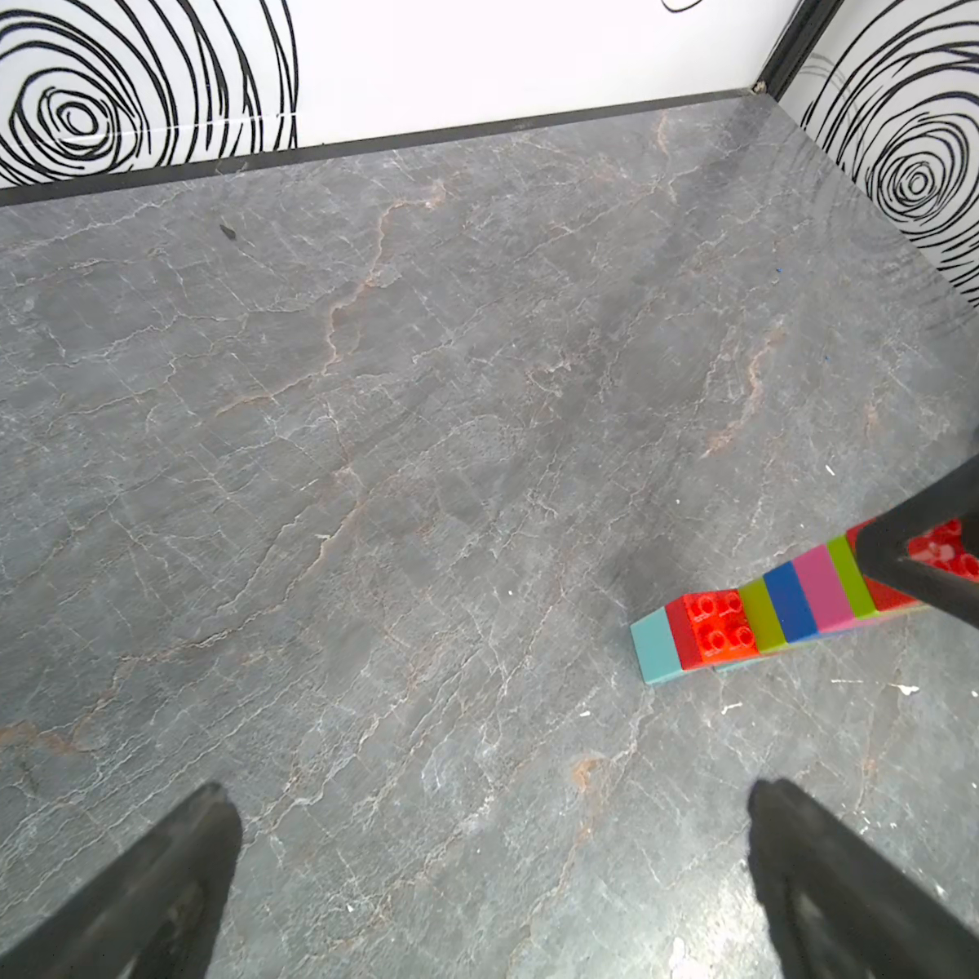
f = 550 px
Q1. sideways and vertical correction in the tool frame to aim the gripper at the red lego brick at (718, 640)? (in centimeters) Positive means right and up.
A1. 10.9, -9.1

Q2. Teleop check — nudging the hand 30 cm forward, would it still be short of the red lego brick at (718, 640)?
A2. no

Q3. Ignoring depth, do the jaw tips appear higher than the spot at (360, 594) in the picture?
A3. no

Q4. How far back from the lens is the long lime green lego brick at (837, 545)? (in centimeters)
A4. 22.4

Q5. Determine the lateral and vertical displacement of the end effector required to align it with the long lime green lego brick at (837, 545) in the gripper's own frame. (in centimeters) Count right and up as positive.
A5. 14.1, -3.1

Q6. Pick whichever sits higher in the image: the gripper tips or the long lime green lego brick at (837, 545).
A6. the long lime green lego brick at (837, 545)

